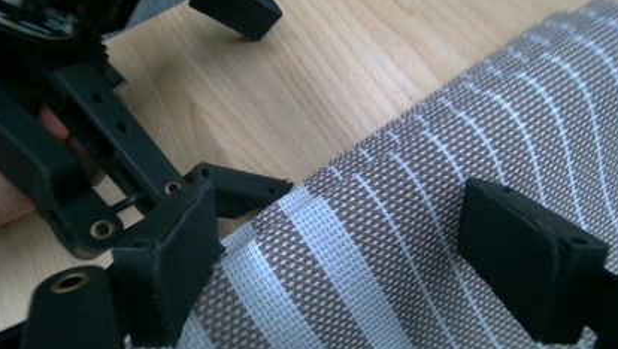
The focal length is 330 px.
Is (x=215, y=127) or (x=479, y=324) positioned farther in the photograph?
(x=215, y=127)

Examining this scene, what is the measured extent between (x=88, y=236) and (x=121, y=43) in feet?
0.476

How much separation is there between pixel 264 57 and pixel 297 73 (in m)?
0.022

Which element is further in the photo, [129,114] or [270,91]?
[270,91]

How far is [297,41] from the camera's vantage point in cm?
18.2

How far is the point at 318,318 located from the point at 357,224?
3.2 centimetres

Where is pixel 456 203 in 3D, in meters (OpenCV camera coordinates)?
(0.043, 0.009, 0.095)

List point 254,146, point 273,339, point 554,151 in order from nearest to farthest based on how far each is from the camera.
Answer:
point 273,339, point 554,151, point 254,146

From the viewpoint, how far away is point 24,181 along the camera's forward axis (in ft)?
0.287

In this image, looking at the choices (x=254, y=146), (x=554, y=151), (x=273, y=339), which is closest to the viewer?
(x=273, y=339)

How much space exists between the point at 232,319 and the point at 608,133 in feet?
0.505

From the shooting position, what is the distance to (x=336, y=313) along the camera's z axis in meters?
0.090

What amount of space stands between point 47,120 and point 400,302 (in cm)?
13.3

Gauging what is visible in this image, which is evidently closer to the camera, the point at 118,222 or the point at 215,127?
the point at 118,222

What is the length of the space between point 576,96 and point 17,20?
0.598ft

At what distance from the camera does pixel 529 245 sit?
6.8cm

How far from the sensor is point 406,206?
10.8cm

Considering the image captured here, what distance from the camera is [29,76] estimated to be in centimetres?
9.8

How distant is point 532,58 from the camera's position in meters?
0.133

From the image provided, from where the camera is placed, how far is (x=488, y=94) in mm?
119

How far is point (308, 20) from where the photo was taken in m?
0.188

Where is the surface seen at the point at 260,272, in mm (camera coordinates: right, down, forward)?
(-13, 26, 86)

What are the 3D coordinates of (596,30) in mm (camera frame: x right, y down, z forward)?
(118, -59, 132)
